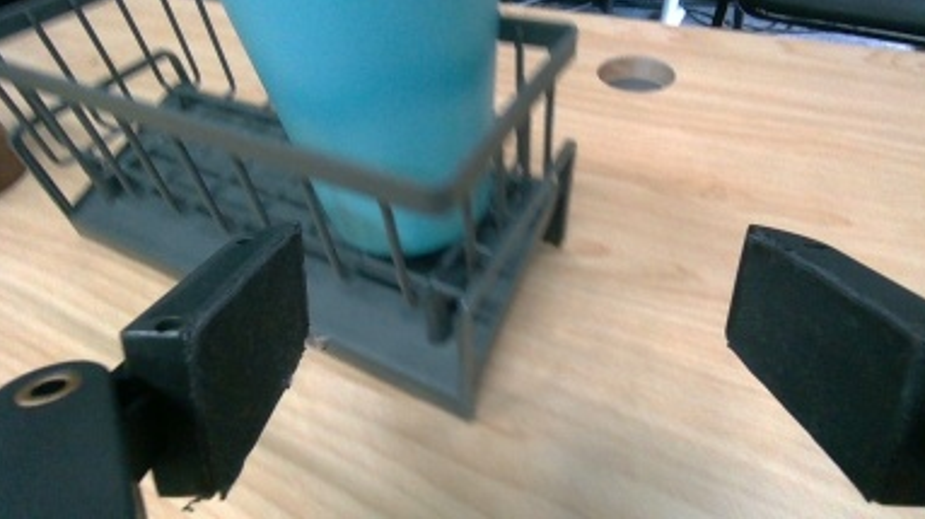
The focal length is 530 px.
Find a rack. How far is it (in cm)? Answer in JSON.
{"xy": [97, 102], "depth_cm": 16.2}
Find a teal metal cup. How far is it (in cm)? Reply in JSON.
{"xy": [365, 15], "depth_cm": 11.2}
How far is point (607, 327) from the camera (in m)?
0.20
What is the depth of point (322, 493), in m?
0.17
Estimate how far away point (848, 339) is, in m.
0.07
